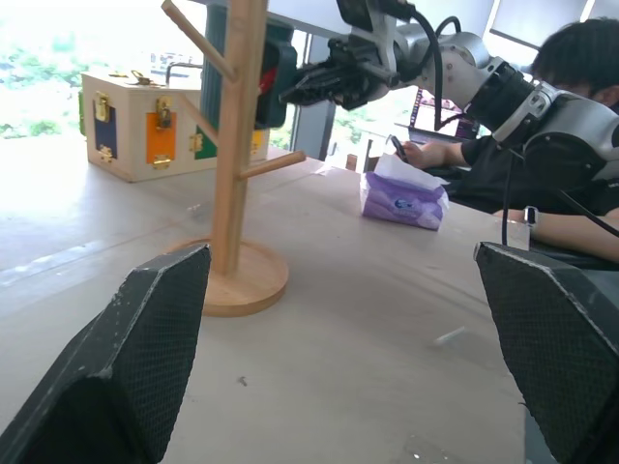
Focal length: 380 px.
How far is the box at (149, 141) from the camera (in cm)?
50.9
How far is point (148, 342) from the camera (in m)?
0.07
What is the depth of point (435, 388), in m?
0.28
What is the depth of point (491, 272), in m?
0.09
